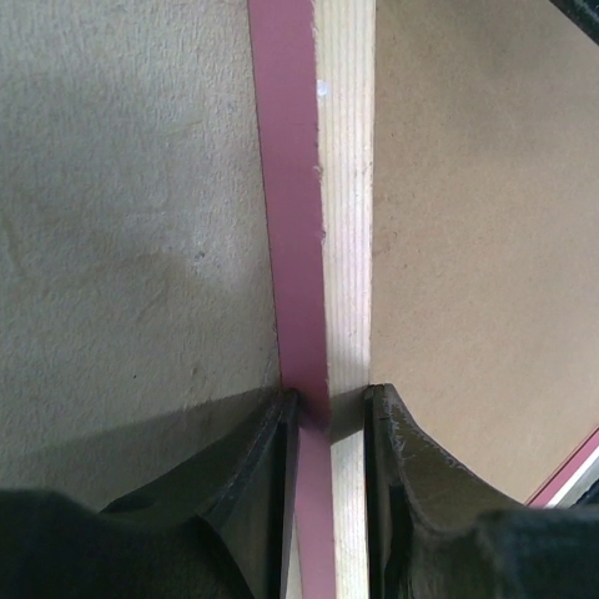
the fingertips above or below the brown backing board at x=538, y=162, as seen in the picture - below
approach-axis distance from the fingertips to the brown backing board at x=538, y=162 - 10 cm
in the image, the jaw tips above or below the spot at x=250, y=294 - below
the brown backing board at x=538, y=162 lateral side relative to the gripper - right
